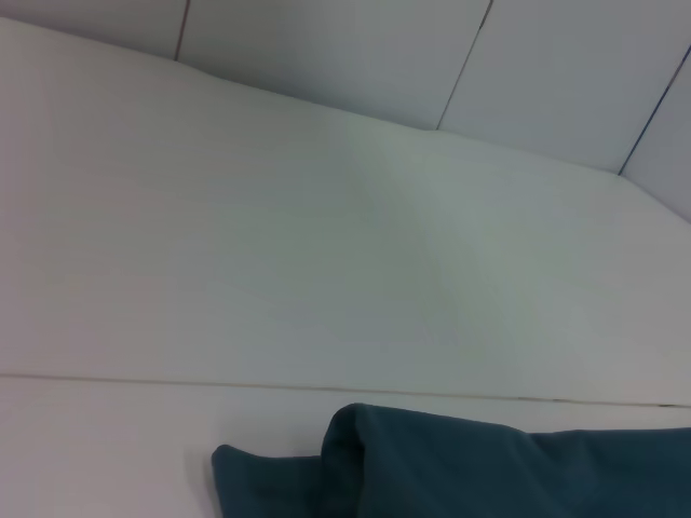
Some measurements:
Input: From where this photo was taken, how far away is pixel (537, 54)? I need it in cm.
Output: 97.3 cm
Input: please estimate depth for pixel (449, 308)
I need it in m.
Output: 0.521 m
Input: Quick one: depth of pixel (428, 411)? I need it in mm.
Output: 397 mm
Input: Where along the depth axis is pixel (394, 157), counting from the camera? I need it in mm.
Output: 805 mm
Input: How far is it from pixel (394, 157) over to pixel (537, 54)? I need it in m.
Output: 0.330 m
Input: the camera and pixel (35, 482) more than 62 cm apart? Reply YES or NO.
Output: NO
